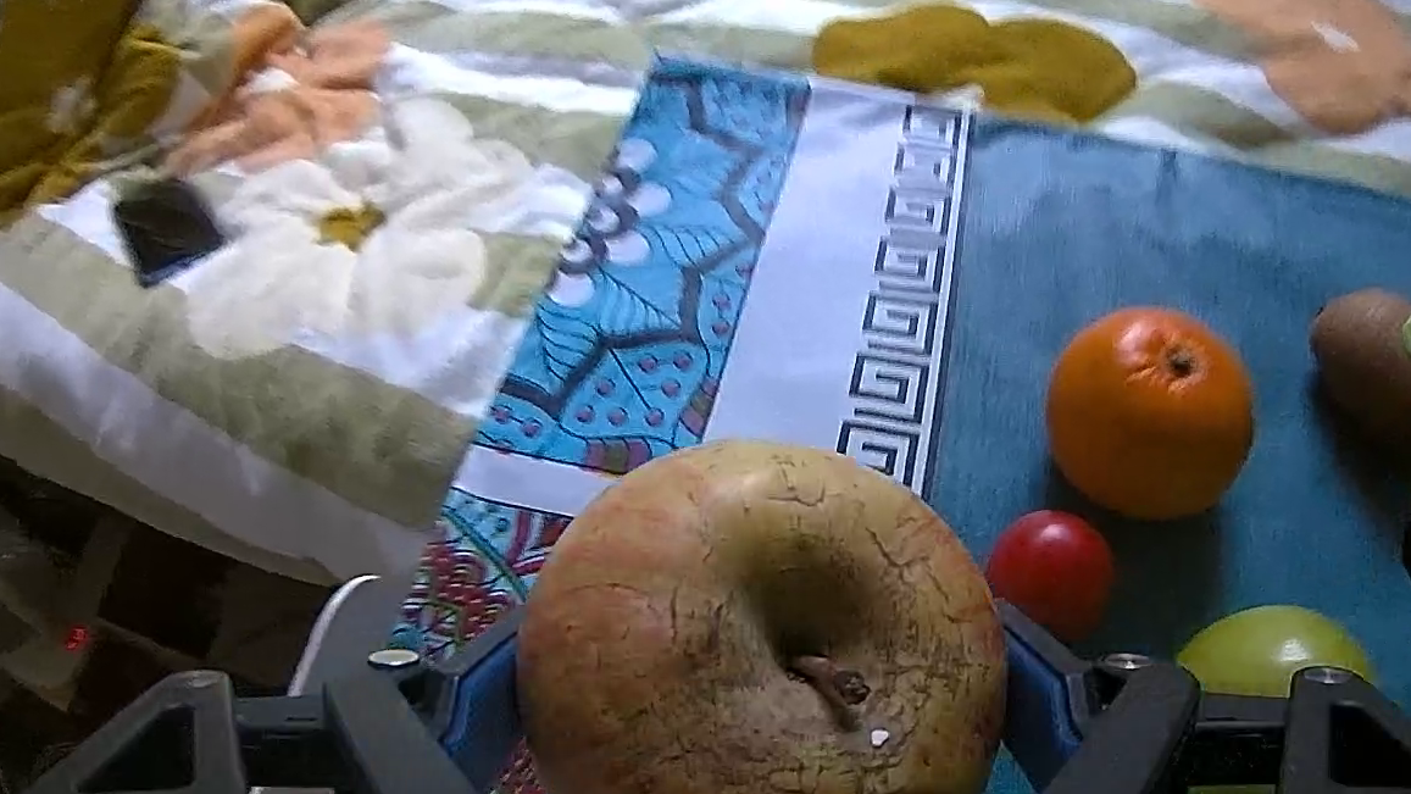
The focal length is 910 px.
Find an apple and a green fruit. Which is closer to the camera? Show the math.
Apple: pixel (760, 653), depth ≈ 10.3 cm
Green fruit: pixel (1273, 653), depth ≈ 16.6 cm
Compare the depths: 10.3 < 16.6
Answer: apple
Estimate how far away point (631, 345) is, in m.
0.279
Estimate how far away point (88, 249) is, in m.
0.598
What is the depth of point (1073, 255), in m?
0.295
